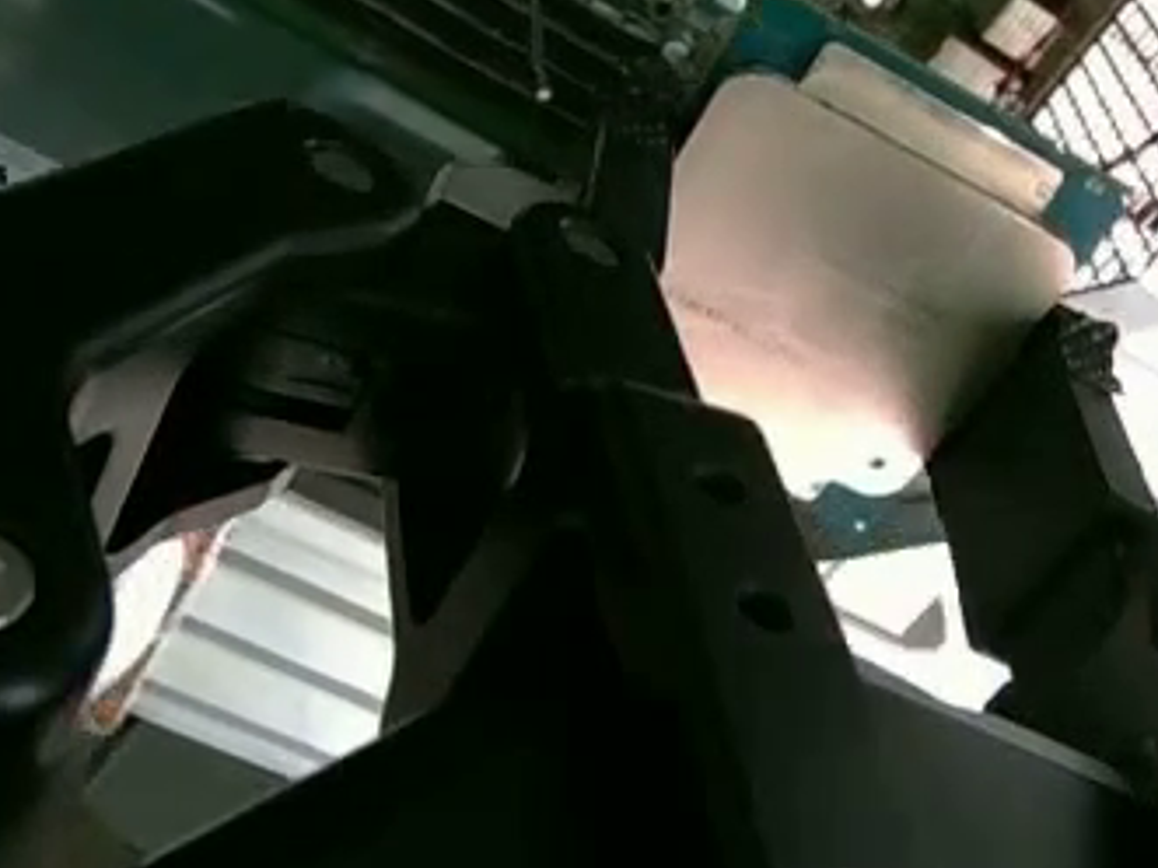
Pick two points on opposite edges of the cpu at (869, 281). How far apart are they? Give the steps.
Actual span ≈ 4.0 cm
Edges: (677, 163), (999, 362)
Span in the image = √((999 − 677)² + (362 − 163)²) = 379 px
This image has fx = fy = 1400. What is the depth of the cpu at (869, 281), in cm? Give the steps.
Depth = focal length × actual span / span in the image = 1400 × 4.0 / 379 = 14.8 cm
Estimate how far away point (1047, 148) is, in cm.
13.9
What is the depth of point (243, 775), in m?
0.550
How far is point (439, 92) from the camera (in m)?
0.371
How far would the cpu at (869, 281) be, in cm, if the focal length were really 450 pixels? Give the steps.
Depth = focal length × actual span / span in the image = 450 × 4.0 / 379 = 4.7 cm
